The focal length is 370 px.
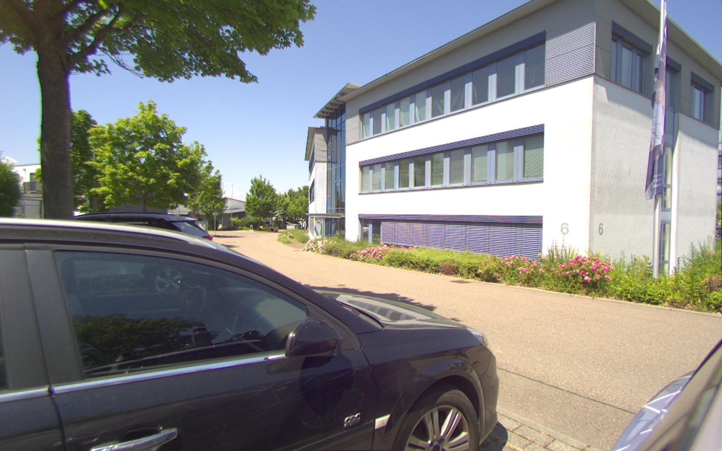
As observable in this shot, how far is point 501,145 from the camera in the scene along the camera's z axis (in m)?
15.2

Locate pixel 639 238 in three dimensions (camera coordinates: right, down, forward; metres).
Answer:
(10.61, 0.64, 13.98)

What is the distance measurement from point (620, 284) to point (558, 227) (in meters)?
4.72

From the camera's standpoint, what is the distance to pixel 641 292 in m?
7.88

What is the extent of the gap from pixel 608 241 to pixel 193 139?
127ft

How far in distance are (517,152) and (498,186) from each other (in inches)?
57.7

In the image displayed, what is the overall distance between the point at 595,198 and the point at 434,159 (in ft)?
24.9

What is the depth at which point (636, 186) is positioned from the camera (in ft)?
45.1

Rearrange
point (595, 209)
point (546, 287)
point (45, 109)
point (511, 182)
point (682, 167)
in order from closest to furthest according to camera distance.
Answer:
point (45, 109)
point (546, 287)
point (595, 209)
point (511, 182)
point (682, 167)

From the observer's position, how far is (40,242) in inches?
45.7

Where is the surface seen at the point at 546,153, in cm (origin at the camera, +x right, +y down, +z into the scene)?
(675, -231, 1323)

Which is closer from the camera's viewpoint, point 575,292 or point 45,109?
point 45,109

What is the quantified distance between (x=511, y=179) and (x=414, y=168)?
19.4 feet

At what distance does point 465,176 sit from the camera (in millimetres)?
16607

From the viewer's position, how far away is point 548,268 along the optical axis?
33.6ft

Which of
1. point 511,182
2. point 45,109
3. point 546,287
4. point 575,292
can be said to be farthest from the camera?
point 511,182

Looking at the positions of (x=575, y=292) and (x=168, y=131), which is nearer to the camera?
(x=575, y=292)

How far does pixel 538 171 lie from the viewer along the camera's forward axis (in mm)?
13893

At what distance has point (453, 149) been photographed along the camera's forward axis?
1729 cm

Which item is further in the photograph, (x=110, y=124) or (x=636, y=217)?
(x=110, y=124)

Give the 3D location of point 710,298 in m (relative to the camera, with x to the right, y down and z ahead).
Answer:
(6.99, 1.47, 7.36)

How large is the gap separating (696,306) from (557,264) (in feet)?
9.43

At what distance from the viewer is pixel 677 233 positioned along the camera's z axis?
16293 millimetres
